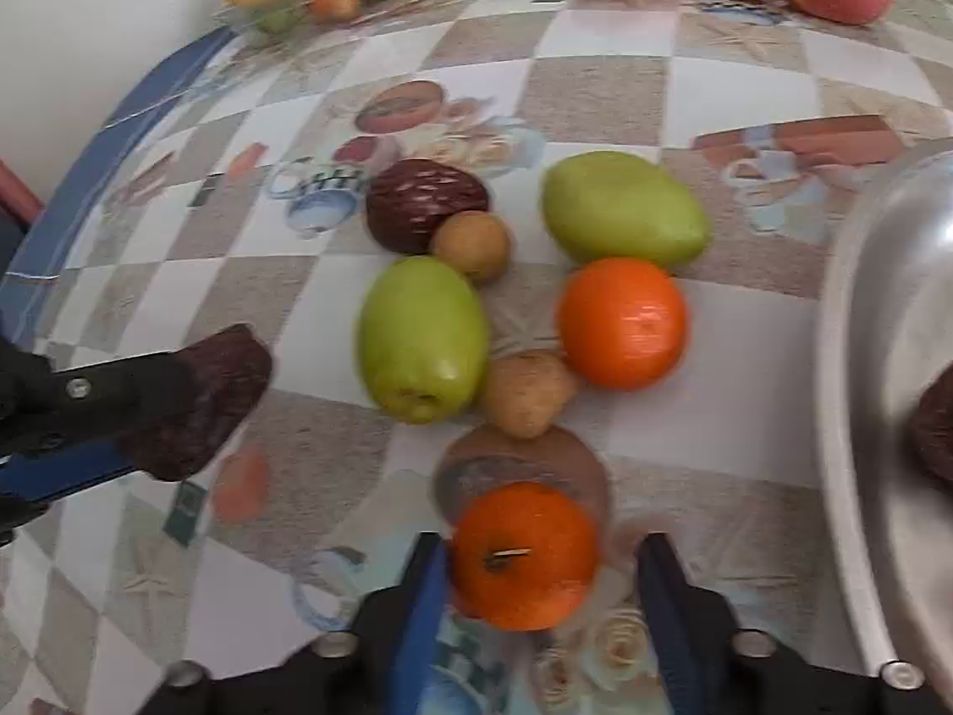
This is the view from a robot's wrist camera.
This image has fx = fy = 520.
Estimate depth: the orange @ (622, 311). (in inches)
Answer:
5.0
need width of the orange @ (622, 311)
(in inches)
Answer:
1.3
